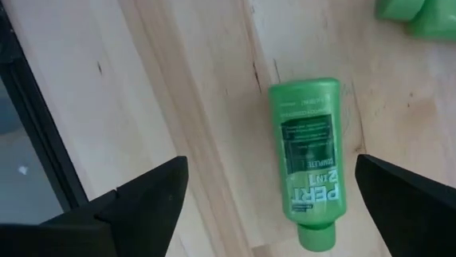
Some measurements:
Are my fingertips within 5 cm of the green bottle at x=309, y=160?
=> yes
